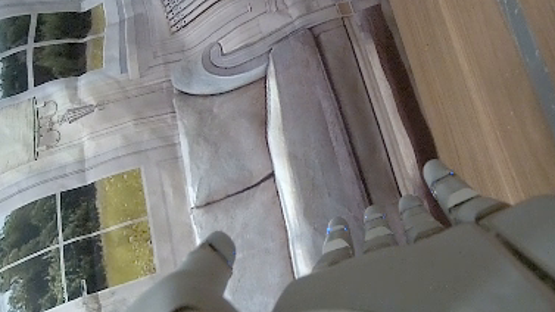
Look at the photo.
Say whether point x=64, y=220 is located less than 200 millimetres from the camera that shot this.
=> nope
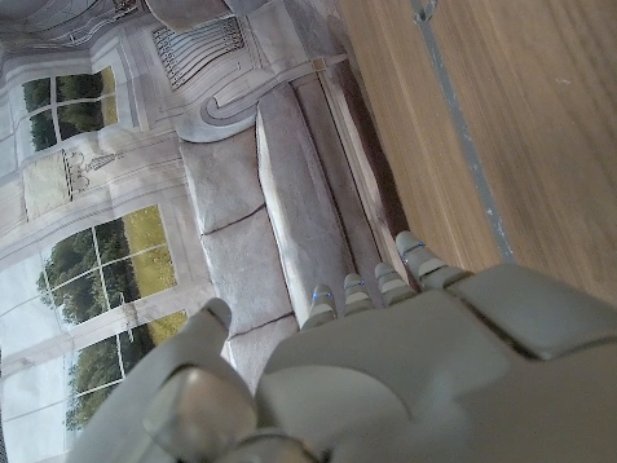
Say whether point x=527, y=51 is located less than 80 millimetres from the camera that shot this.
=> nope
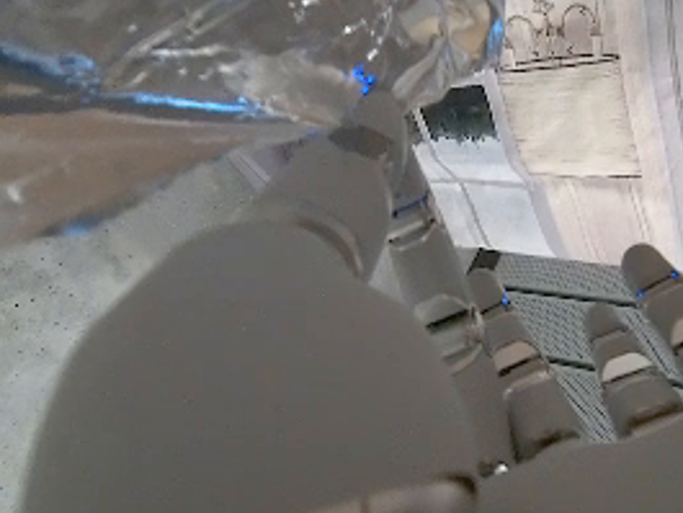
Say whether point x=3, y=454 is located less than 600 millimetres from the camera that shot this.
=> nope
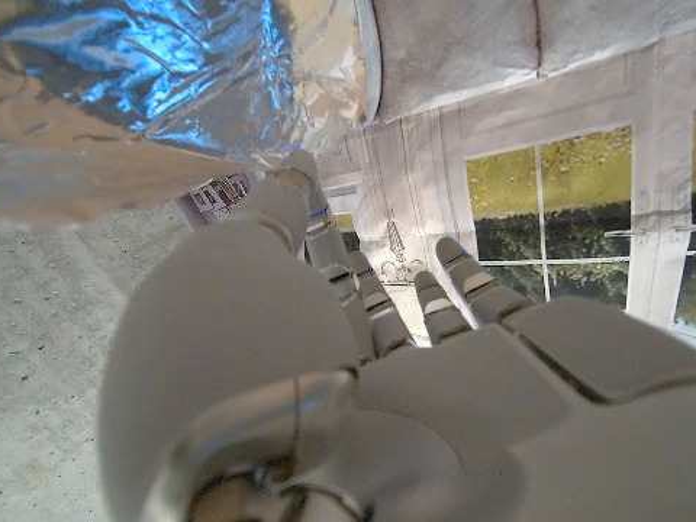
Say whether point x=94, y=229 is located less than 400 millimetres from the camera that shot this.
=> nope
